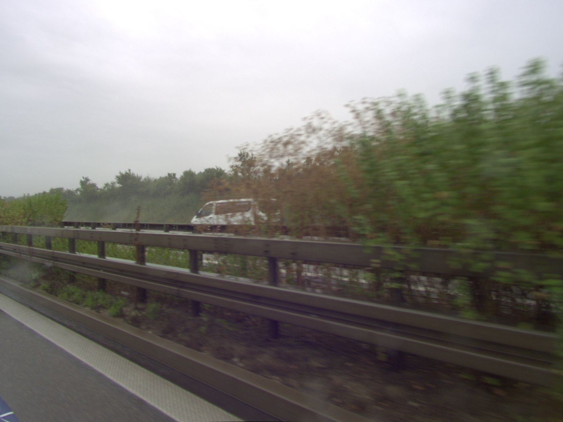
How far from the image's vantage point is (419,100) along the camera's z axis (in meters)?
2.56

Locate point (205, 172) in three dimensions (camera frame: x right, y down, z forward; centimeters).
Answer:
(-943, -459, 4258)

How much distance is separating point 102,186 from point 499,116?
6489 centimetres

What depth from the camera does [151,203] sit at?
164ft

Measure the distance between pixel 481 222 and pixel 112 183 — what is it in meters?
64.8

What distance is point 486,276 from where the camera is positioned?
2371 millimetres

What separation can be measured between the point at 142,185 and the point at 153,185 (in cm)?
247

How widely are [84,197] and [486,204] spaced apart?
7722 centimetres

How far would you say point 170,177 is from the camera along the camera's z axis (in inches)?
1901

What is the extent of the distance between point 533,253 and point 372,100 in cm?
158

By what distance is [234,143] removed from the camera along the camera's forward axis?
4820 millimetres

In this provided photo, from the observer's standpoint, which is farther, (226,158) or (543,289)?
(226,158)

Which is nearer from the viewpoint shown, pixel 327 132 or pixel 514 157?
pixel 514 157

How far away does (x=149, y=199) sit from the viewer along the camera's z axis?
5064 centimetres

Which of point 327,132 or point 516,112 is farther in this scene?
point 327,132

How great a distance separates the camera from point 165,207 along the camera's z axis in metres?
45.5

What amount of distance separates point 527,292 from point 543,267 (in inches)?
9.1

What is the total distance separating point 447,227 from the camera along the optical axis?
2597mm

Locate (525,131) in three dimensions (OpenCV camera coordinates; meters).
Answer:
(1.46, -0.46, 2.22)

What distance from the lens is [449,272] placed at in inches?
96.5

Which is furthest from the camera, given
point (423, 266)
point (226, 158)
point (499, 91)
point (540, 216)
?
point (226, 158)

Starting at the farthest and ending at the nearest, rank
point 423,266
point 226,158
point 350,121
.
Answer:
point 226,158 > point 350,121 > point 423,266

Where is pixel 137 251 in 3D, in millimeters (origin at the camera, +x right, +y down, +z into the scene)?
(-3330, 897, 7853)
